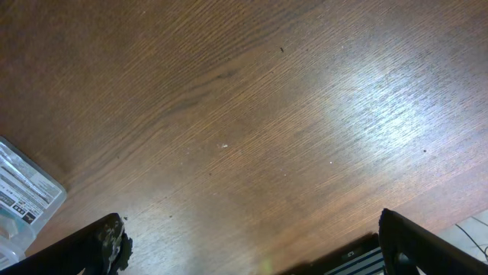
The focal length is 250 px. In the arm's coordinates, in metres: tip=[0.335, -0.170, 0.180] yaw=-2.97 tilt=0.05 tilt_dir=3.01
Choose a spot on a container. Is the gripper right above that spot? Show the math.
Container: at (33, 194)
Spot straight below the gripper: (234, 93)
Error right in the picture ≈ -0.220 m
Error up in the picture ≈ -0.101 m
Picture right, in the arm's axes = (cos(yaw), sin(yaw)) = (cos(-2.97), sin(-2.97)) = (-0.985, -0.171)
Picture up, in the arm's axes = (-sin(yaw), cos(yaw)) = (0.171, -0.985)
Move = error right * picture right + error up * picture up = -0.220 * (-0.985, -0.171) + (-0.101) * (0.171, -0.985) = (0.199, 0.137) m
New position = tip + move = (0.335, -0.170) + (0.199, 0.137) = (0.534, -0.033) m
Distance to move = sqrt(0.199^2 + 0.137^2) = 0.242 m
Lined up (within 0.02 m)? 0.242 >= 0.02, so no
